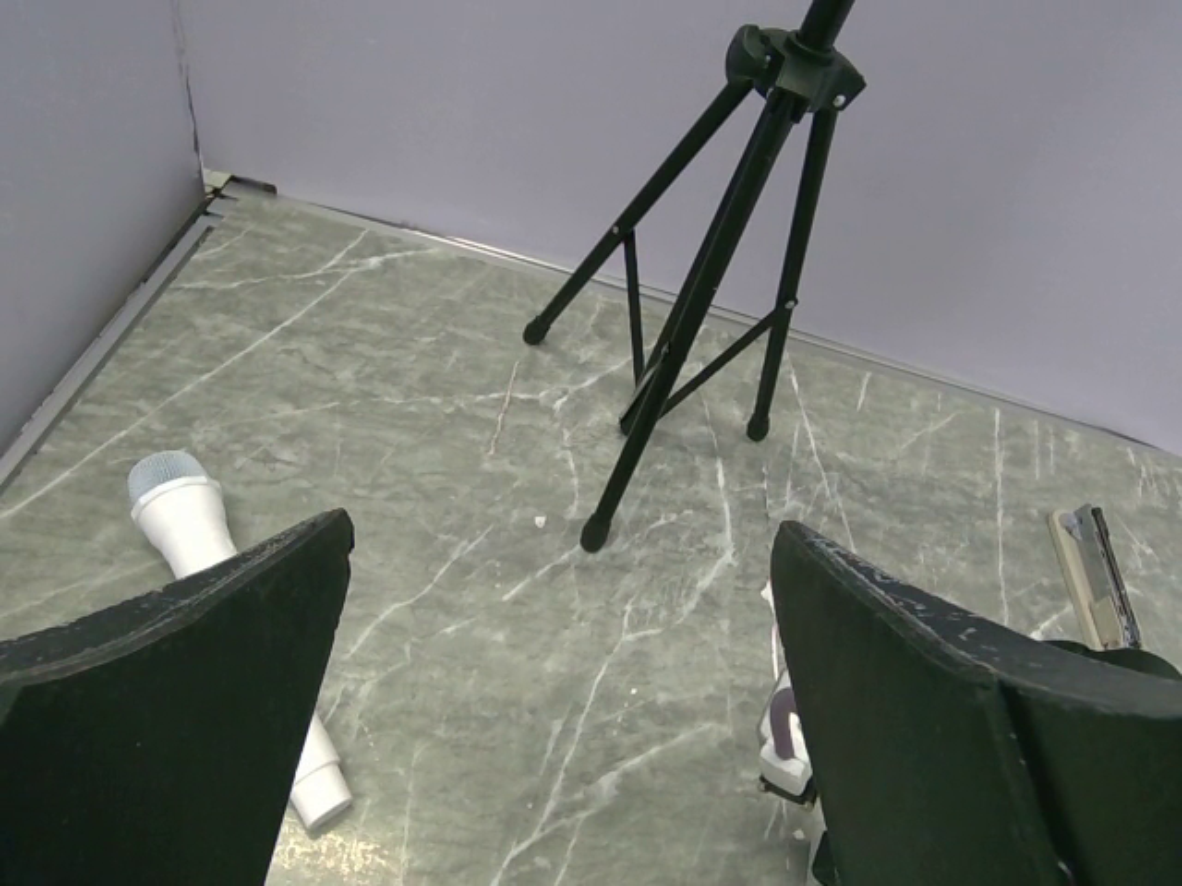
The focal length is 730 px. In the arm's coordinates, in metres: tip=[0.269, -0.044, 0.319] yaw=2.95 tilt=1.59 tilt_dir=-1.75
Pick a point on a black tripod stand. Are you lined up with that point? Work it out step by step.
Black tripod stand: pixel (798, 72)
Spot straight below the gripper: (412, 850)
Offset right in the picture ≈ 0.105 m
Offset up in the picture ≈ 0.285 m
Picture right, in the arm's axes = (cos(yaw), sin(yaw)) = (cos(2.95), sin(2.95)) = (-0.982, 0.190)
Picture up, in the arm's axes = (-sin(yaw), cos(yaw)) = (-0.190, -0.982)
Move = offset right * picture right + offset up * picture up = 0.105 * (-0.982, 0.190) + 0.285 * (-0.190, -0.982) = (-0.157, -0.260) m
New position = tip + move = (0.269, -0.044) + (-0.157, -0.260) = (0.112, -0.304) m
Length of the move = sqrt((-0.157)^2 + (-0.260)^2) = 0.304 m
Lined up (within 0.02 m)? 0.304 >= 0.02, so no
